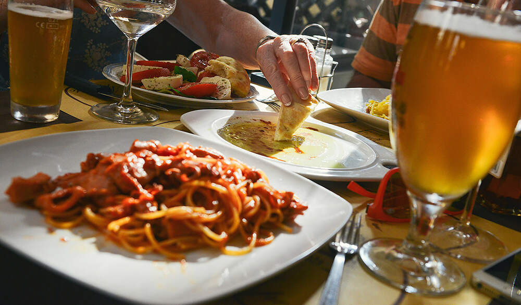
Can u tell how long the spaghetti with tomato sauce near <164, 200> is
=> Roughly 8.6 inches.
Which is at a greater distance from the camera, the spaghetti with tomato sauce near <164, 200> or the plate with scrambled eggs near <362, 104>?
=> the plate with scrambled eggs
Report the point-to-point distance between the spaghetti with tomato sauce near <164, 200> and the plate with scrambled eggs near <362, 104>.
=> approx 20.9 inches
